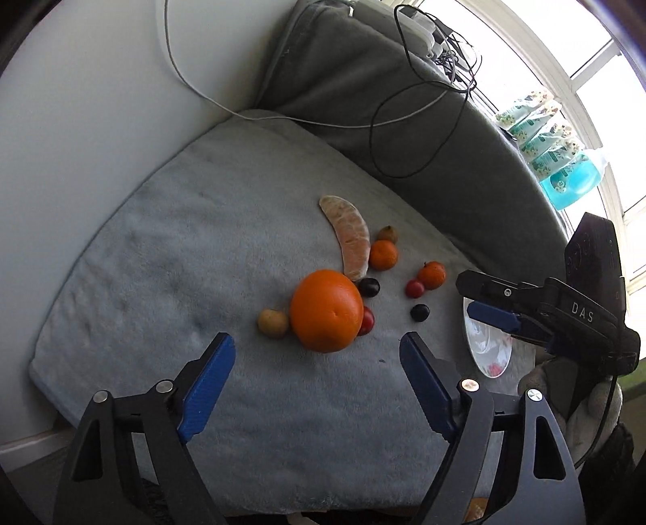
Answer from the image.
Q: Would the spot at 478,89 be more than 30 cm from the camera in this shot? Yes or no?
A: yes
